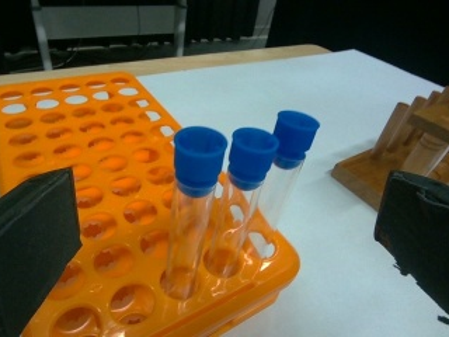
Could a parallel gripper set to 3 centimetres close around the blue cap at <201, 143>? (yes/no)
Yes.
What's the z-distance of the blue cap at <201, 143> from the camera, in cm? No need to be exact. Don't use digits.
Ten centimetres.
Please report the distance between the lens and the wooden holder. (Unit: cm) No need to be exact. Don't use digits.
Twenty-one centimetres.
